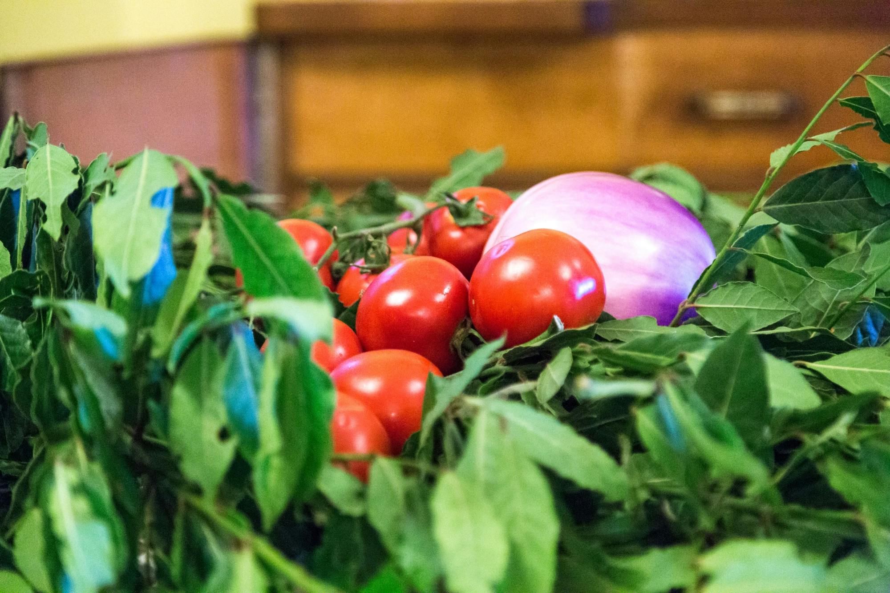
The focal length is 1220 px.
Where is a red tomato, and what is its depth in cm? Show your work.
Location: (534, 286)
Opposite edges: (470, 304), (598, 268)
Size in pixels = √((598 − 470)² + (304 − 268)²) = 133 px
True size ≈ 4.4 cm
Distance from the camera = focal length × true size / size in pixels = 1220 × 4.4 / 133 = 40.4 cm
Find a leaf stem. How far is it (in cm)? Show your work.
Location: (374, 231)
Opposite edges: (313, 266), (445, 204)
Size in pixels = √((445 − 313)² + (266 − 204)²) = 146 px
True size ≈ 5.7 cm
Distance from the camera = focal length × true size / size in pixels = 1220 × 5.7 / 146 = 47.6 cm
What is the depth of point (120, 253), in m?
0.329
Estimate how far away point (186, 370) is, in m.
0.322
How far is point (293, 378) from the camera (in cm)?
31.6
